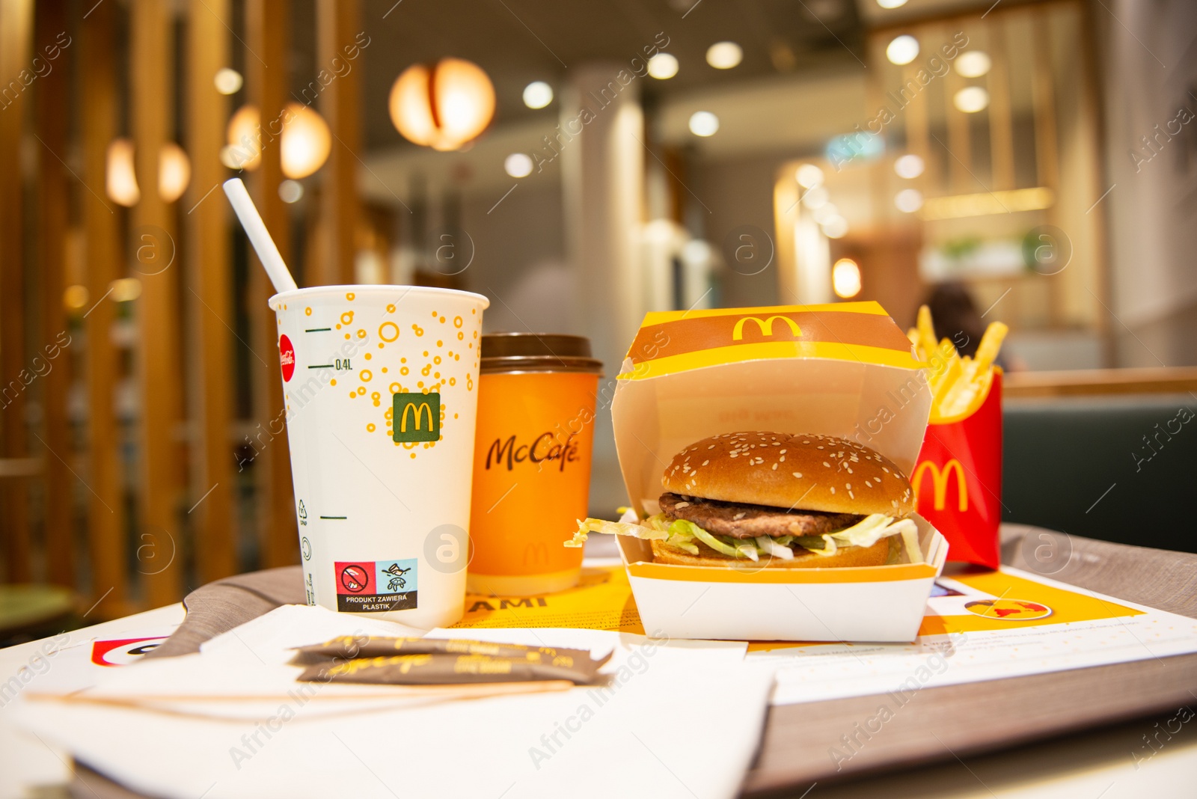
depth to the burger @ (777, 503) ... 36.5 centimetres
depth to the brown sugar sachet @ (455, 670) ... 27.4 centimetres
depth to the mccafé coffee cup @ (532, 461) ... 39.2 centimetres
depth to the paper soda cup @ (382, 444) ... 33.3 centimetres
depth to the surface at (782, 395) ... 42.5 centimetres
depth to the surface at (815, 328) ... 36.0 centimetres
